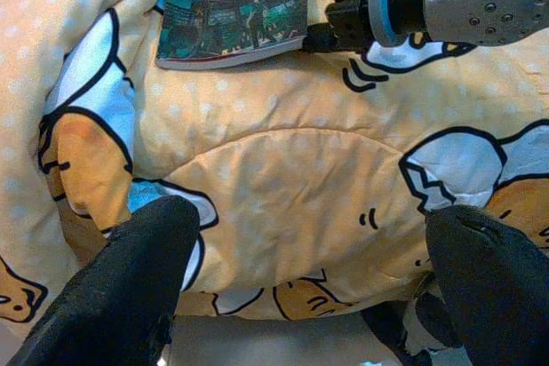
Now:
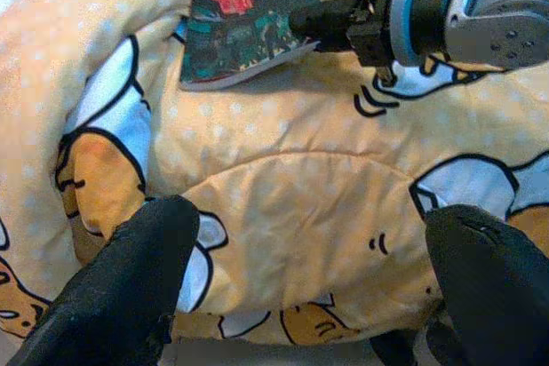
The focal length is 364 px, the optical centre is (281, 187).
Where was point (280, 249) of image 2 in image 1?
[271, 226]
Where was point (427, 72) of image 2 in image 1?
[417, 43]
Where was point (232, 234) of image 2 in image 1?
[222, 213]
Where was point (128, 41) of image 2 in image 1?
[107, 14]
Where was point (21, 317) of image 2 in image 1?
[13, 301]
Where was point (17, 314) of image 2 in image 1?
[8, 299]
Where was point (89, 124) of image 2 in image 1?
[70, 104]
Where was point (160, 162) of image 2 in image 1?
[146, 141]
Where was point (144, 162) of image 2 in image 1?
[130, 142]
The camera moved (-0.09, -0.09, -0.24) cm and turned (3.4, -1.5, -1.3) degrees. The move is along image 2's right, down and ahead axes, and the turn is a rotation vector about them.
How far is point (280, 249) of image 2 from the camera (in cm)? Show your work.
Match in image 1: (271, 226)
Lens distortion: small
With the camera's turn undone = (271, 226) rotated by (-3.4, 1.5, 1.3) degrees = (279, 248)
Disparity in x = 279 - 280 = -1 px, too small to triangulate
Depth ≈ 37.3 cm
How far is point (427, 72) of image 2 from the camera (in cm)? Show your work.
Match in image 1: (417, 43)
Lens distortion: small
With the camera's turn undone = (417, 43) rotated by (-3.4, 1.5, 1.3) degrees = (428, 69)
Disparity in y = 69 - 72 = -3 px, too small to triangulate
Depth ≈ 35.7 cm
